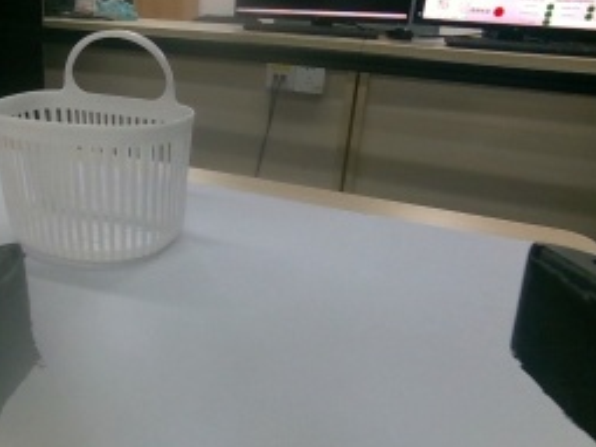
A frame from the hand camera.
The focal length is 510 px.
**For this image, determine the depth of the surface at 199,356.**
It's 25cm away.

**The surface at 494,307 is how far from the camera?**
33cm.

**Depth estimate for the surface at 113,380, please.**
That's 23cm.

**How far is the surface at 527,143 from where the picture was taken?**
Somewhere near 146cm.

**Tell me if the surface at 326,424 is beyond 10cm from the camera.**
Yes.

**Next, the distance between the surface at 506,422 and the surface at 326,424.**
Around 8cm, point to point.

